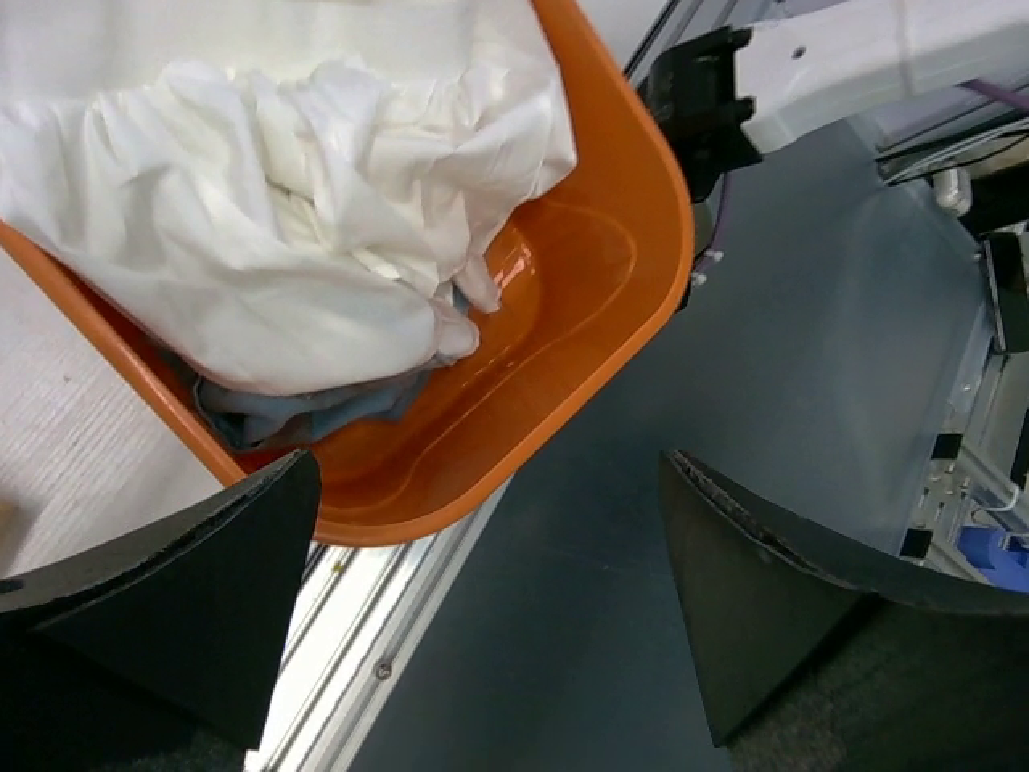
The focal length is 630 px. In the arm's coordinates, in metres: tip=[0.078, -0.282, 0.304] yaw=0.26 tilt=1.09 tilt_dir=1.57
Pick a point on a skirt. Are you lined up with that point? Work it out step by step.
Skirt: pixel (274, 195)
Going straight down, the gripper lands at: (309, 476)
Offset right in the image: about -0.044 m
Offset up in the image: about 0.110 m
Image right, in the arm's axes = (cos(yaw), sin(yaw)) = (cos(0.26), sin(0.26)) = (0.966, 0.257)
Image up, in the arm's axes = (-sin(yaw), cos(yaw)) = (-0.257, 0.966)
Move = offset right * image right + offset up * image up = -0.044 * (0.966, 0.257) + 0.110 * (-0.257, 0.966) = (-0.071, 0.095) m
Target = tip + move = (0.078, -0.282) + (-0.071, 0.095) = (0.007, -0.187) m
Length of the move = sqrt((-0.071)^2 + 0.095^2) = 0.119 m
Lined up (within 0.02 m)? 0.119 >= 0.02, so no
